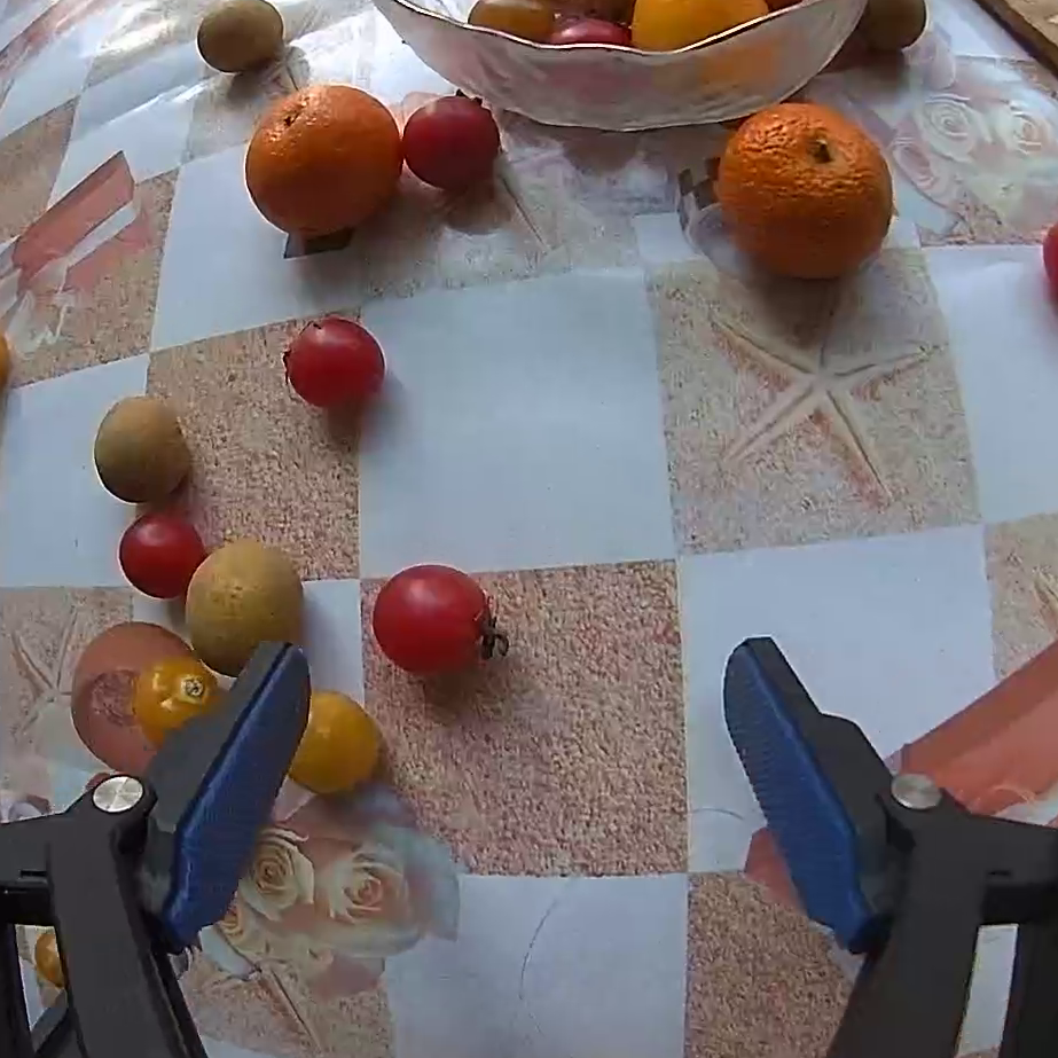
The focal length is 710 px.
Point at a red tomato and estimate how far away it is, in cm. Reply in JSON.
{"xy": [432, 619], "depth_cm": 12.4}
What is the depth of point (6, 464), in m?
0.18
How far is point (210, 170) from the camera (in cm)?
18.4
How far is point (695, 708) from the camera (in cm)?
12.8
